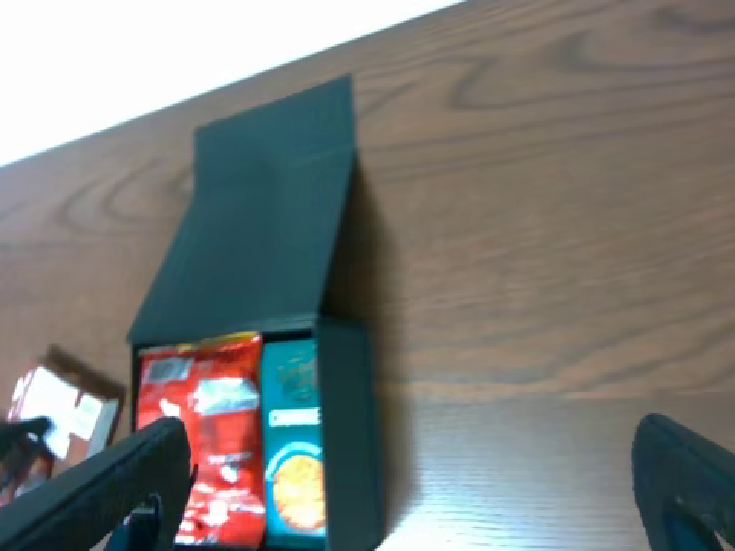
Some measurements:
Comparing pixel (717, 528) and pixel (368, 211), the more distant object is pixel (368, 211).
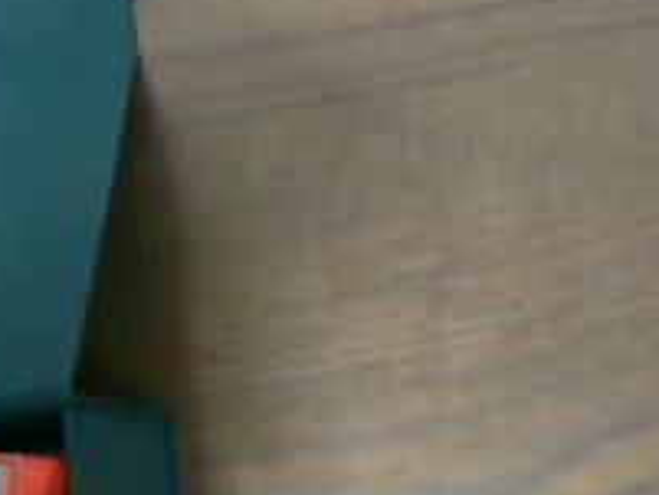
Comparing pixel (119, 47) and pixel (411, 303), the more distant object is pixel (119, 47).
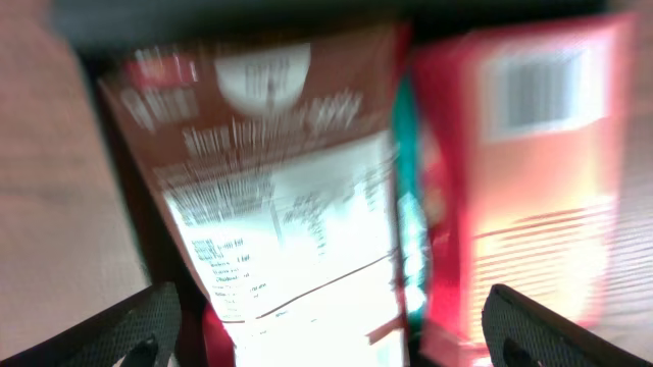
Comparing pixel (569, 130) and pixel (464, 345), the more distant object is pixel (464, 345).
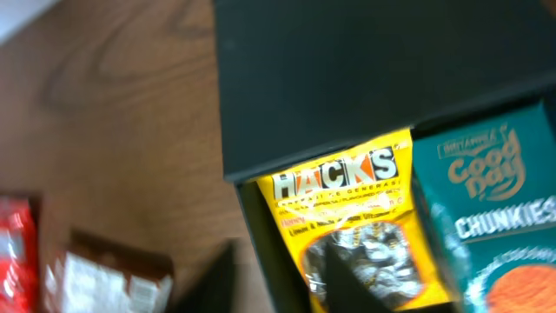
Comparing pixel (36, 163) and pixel (147, 159), the more distant object is pixel (36, 163).
